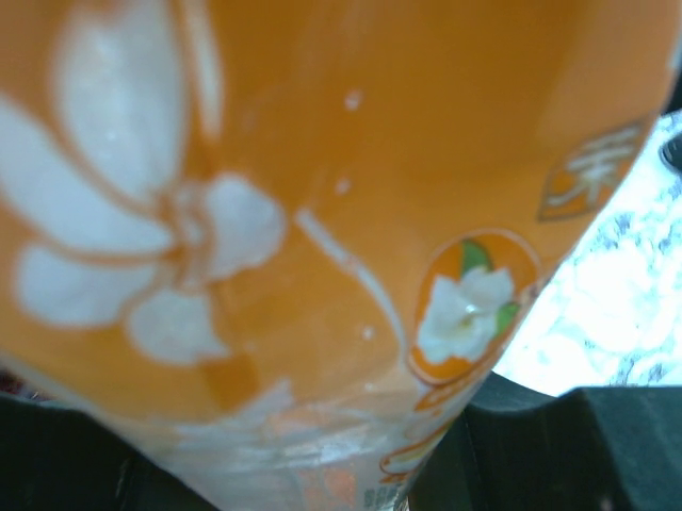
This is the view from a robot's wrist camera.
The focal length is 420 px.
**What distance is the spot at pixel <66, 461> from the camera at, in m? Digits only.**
0.031

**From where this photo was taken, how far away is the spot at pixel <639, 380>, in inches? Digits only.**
16.3

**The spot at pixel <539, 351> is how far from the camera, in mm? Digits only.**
402

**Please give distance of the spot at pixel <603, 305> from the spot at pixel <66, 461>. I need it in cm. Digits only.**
51.0

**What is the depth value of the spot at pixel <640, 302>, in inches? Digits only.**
17.9

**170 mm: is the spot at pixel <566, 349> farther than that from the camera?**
yes

